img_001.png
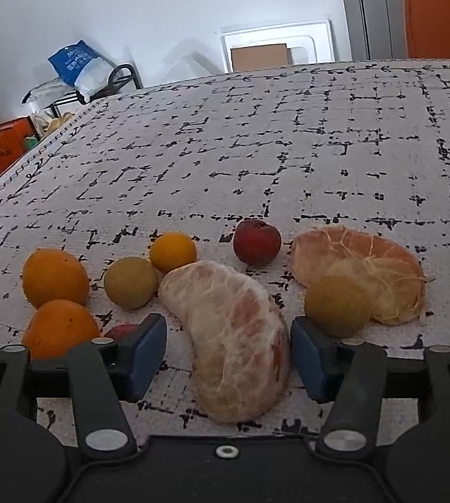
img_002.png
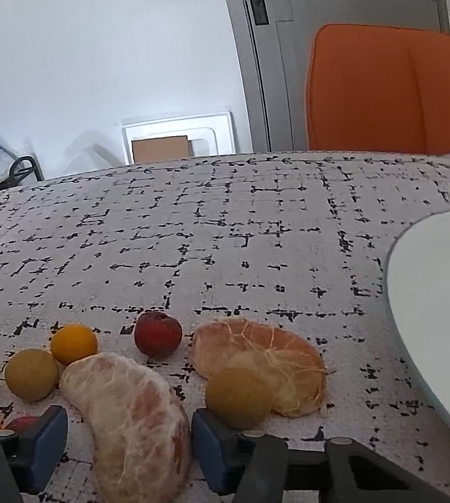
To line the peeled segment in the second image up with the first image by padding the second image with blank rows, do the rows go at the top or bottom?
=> Bottom.
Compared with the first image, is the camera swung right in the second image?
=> Yes.
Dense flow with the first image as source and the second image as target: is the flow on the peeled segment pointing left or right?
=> Left.
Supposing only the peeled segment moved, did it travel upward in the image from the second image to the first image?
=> Yes.
